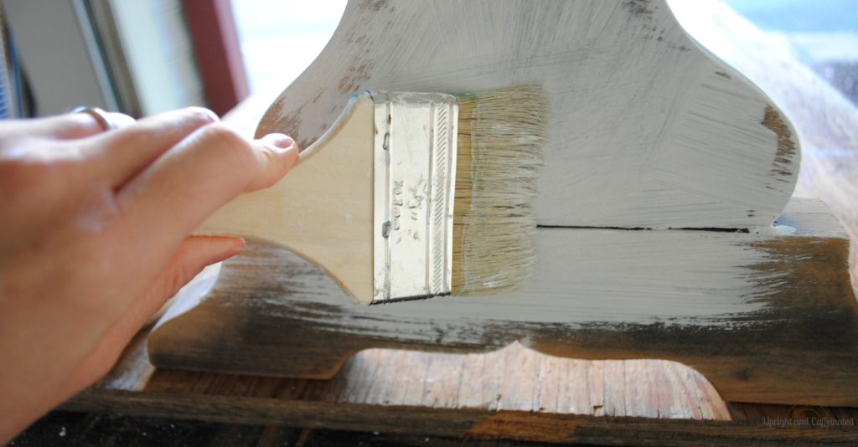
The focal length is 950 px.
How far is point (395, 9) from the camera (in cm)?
34.6
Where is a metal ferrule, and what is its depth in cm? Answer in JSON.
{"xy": [413, 194], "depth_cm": 34.4}
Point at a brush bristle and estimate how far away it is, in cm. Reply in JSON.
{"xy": [497, 189], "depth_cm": 35.7}
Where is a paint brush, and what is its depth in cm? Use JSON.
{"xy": [409, 194], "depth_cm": 34.4}
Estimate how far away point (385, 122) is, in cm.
33.5
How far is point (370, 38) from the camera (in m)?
0.351
